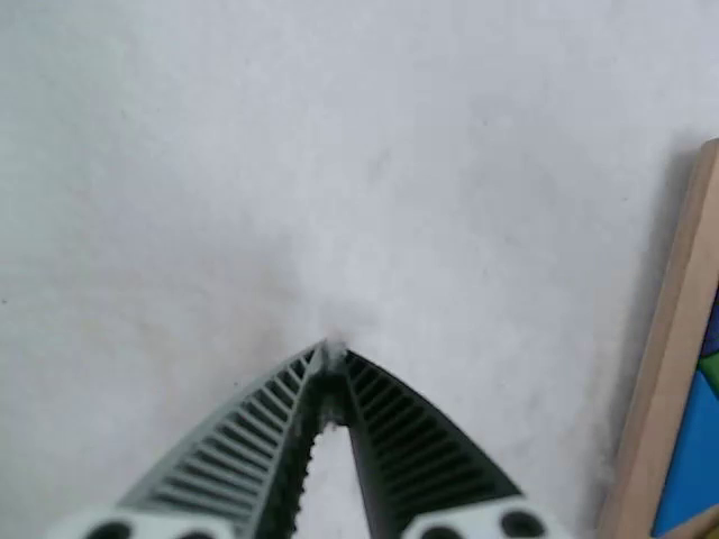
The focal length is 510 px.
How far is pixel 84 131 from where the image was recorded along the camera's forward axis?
0.15 meters

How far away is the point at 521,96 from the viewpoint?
14.1cm

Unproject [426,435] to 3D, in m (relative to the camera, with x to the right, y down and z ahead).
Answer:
(0.013, 0.032, 0.097)

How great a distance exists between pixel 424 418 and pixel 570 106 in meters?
0.10

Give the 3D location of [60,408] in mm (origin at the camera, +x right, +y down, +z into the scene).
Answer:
(-88, 41, 151)

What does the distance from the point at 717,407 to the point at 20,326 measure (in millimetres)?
196

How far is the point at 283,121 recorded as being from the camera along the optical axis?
14.5 centimetres

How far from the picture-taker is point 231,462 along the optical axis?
0.292 ft

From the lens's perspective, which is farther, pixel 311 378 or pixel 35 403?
pixel 35 403

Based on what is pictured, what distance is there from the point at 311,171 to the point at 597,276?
0.281 ft

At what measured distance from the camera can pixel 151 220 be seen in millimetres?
147

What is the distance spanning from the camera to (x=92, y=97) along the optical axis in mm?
147

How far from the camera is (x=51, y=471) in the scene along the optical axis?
151mm

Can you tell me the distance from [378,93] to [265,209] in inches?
1.79

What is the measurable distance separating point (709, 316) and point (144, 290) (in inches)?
6.16

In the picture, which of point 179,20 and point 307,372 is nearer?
point 307,372

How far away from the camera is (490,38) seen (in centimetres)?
14.1

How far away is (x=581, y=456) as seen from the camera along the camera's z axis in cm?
14.5

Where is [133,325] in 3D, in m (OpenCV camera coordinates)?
(-0.066, 0.016, 0.148)
